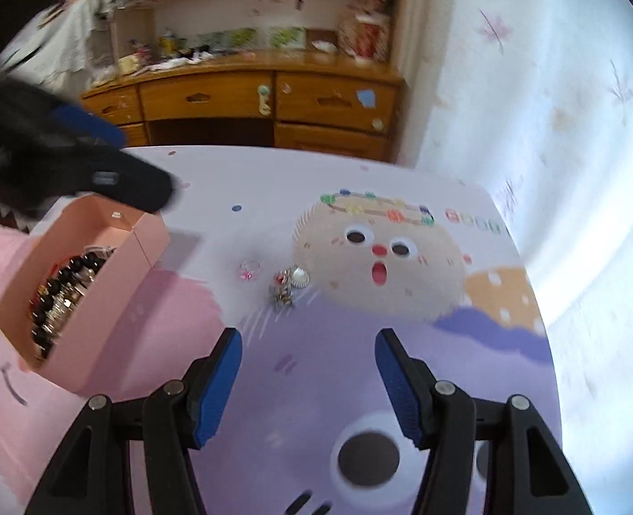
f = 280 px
In this image, the depth of pixel column 135, row 129 is roughly 77.2 cm.
Of the two, pixel column 114, row 325 and pixel column 213, row 209, the one nearest the camera is pixel column 114, row 325.
As far as I can tell, pixel column 253, row 350 is 18.2 cm from the camera.
Taking depth into account, pixel column 317, row 243 and pixel column 478, row 454 are 22.7 cm apart.
In this image, the depth of pixel column 317, row 243 is roughly 25.5 cm.
Looking through the camera, pixel column 429, row 243 is about 26.6 cm away.
The distance of pixel column 253, row 350 from pixel column 213, row 209 is about 16.6 cm.
